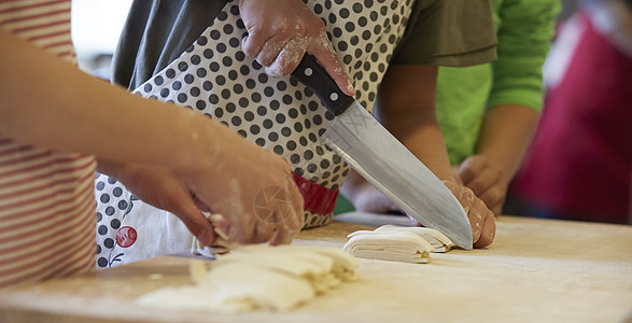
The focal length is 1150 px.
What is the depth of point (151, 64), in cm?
129.2
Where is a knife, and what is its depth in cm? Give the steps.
Position in the image: (384, 158)
Opposite edges: (296, 68), (471, 247)
Size in the image = √((471 − 296)² + (247 − 68)²) = 250 px
Actual size ≈ 27.0 cm
Distance = focal length × actual size ÷ size in the image = 1150 × 27.0 ÷ 250 = 124.2 cm
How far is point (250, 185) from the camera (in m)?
1.005
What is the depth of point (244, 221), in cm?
102.2
